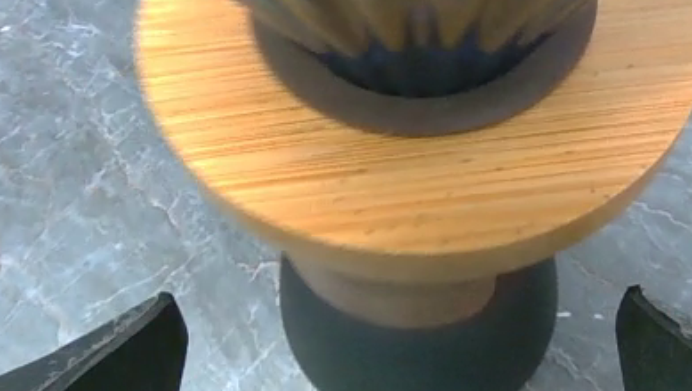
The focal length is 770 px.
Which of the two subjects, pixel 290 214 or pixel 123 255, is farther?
pixel 123 255

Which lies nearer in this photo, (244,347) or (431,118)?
(431,118)

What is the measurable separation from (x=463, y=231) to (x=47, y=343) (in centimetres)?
20.0

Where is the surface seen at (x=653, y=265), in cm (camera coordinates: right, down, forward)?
(10.7, 2.4, 25.7)

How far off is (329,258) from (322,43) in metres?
0.032

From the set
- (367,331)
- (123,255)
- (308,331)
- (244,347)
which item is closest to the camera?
(367,331)

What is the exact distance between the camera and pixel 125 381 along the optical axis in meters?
0.121

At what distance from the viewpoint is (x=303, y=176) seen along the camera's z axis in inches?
4.67

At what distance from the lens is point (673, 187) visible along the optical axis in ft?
0.890

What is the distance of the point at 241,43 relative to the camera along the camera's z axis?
133 millimetres

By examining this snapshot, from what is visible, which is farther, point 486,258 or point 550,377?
point 550,377

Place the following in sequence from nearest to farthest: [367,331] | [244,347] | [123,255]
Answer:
[367,331], [244,347], [123,255]

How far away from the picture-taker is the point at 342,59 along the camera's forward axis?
112mm

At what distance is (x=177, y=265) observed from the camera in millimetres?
276

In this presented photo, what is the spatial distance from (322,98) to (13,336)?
0.631 feet

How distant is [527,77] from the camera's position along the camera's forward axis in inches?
4.75

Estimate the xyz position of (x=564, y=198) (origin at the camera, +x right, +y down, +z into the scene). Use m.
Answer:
(0.033, 0.000, 0.112)

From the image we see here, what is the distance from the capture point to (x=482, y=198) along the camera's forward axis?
4.47 inches

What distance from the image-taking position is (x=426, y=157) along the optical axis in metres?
0.118

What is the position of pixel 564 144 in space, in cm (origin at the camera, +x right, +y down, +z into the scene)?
(3.4, -0.8, 11.7)

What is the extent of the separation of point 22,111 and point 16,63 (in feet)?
0.085

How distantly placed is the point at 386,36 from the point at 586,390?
0.181m

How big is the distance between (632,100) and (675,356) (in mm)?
40
